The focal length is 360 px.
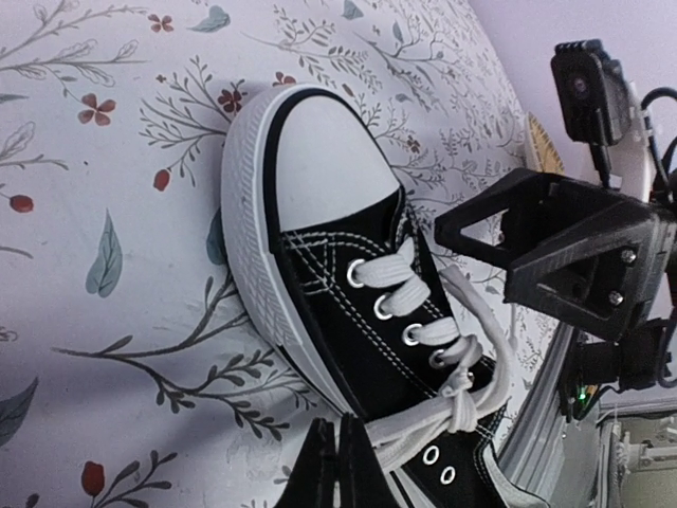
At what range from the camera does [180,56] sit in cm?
12.7

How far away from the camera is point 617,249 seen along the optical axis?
127 mm

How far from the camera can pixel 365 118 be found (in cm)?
20.4

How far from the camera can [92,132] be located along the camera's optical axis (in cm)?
9.9

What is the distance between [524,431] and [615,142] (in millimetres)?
262

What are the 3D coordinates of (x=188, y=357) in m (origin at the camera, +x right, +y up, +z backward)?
(-0.048, -0.035, -0.108)

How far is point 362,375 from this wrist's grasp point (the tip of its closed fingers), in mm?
27

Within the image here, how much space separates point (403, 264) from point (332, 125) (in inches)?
2.12

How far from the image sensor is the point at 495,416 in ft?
0.466

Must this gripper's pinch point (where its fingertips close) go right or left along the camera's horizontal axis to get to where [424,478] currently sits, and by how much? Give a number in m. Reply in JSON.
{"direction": "right", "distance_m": 0.036}

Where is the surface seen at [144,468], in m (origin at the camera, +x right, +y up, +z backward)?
(-0.059, -0.068, -0.087)

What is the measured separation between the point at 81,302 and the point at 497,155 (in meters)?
0.394

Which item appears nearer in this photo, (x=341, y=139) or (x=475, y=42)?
(x=341, y=139)

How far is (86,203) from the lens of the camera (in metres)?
0.094

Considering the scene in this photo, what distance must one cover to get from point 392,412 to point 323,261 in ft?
0.205

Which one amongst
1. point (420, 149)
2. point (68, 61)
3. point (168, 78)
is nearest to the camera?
point (68, 61)

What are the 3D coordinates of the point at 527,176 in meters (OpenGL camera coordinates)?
(0.113, 0.043, -0.190)

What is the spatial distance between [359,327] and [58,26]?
0.160 meters

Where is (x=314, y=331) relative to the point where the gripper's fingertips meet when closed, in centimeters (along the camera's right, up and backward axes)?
(-0.7, 2.6, -1.8)

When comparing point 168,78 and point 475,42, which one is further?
point 475,42

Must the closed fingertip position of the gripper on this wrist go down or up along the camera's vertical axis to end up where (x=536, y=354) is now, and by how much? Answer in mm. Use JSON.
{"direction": "down", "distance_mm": 57}

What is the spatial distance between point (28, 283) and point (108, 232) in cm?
3.1

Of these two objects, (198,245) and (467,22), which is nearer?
(198,245)

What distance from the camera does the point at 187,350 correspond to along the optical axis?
0.108 m

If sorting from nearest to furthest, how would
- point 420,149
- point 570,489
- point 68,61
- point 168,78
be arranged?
1. point 68,61
2. point 168,78
3. point 420,149
4. point 570,489

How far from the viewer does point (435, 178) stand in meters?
0.244

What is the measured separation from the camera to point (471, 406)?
11.4 cm
